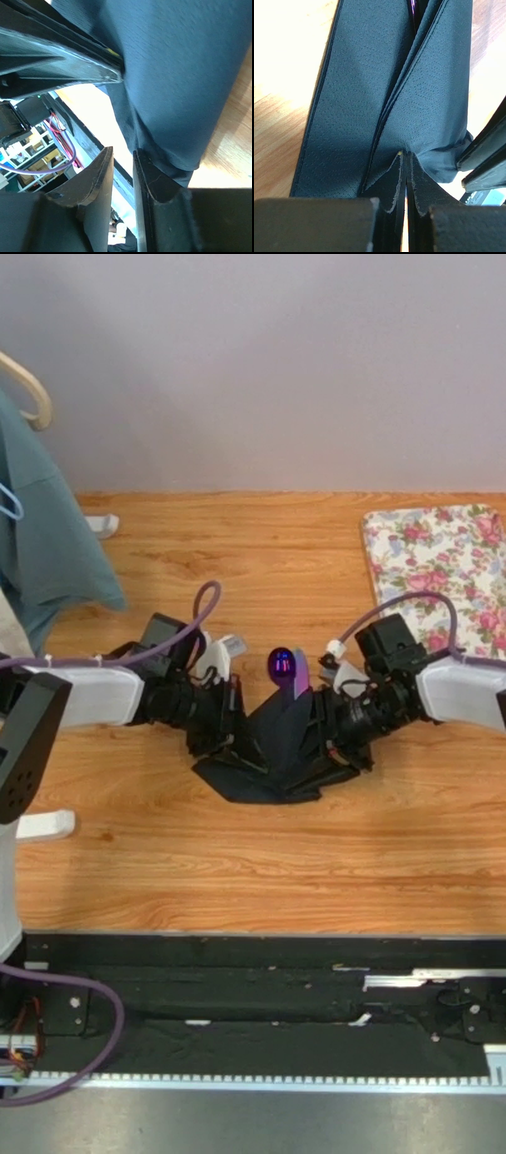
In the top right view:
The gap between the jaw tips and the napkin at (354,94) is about 6 cm.
